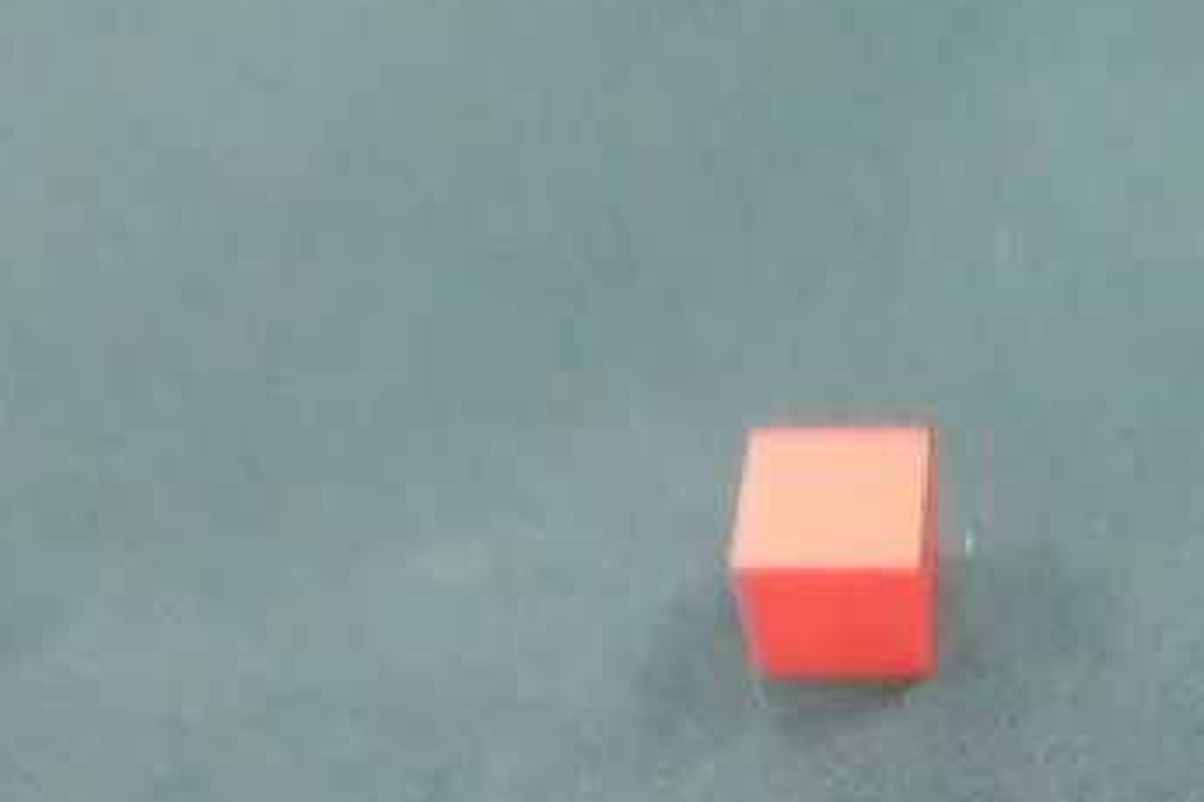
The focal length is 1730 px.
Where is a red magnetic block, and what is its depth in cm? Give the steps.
Pixel: (838, 499)
Endpoints: (834, 429), (834, 677)
Span in pixels = 677 − 429 = 248 px
Real span ≈ 4.8 cm
Depth = focal length × real span ÷ span in pixels = 1730 × 4.8 ÷ 248 = 33.5 cm
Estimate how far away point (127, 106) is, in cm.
49.4
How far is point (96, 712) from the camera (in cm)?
35.5
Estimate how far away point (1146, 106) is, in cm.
45.3
